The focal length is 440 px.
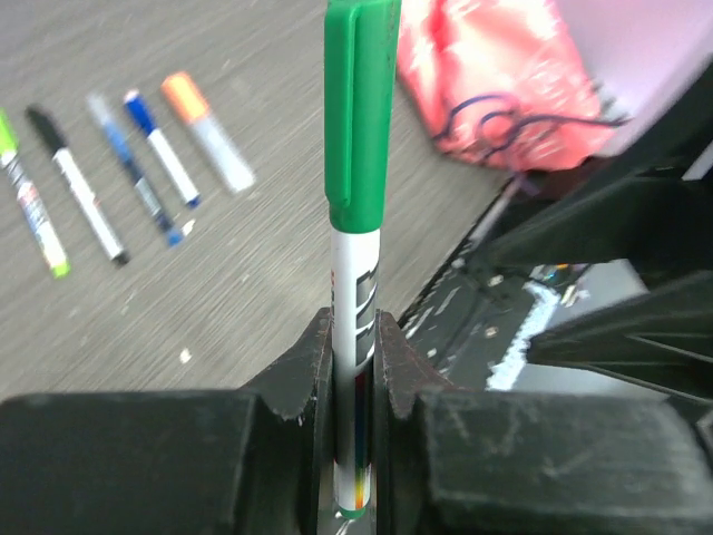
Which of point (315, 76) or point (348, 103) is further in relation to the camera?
point (315, 76)

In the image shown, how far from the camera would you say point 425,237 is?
1.500 feet

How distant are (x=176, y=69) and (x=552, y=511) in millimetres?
457

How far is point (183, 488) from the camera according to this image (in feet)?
0.102

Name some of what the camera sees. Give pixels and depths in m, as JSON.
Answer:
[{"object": "white-barrelled pen", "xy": [354, 279], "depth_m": 0.093}, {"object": "green pen cap", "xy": [359, 112], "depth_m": 0.075}]

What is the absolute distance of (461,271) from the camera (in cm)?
46.2

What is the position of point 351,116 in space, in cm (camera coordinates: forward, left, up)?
(7.6, 0.1, 2.7)

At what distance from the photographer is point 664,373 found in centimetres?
17.8

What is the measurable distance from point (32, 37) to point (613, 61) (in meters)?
0.684

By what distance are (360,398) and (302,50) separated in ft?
1.449

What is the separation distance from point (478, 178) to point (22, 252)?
0.441 meters

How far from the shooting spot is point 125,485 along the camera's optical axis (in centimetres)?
3.1

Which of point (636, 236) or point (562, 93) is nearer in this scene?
point (636, 236)

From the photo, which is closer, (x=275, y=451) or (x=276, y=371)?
(x=275, y=451)

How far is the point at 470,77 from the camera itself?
1.489 feet

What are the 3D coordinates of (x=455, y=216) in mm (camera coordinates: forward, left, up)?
(480, -108, 58)

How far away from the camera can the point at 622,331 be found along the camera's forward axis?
159 millimetres

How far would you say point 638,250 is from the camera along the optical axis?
217 mm
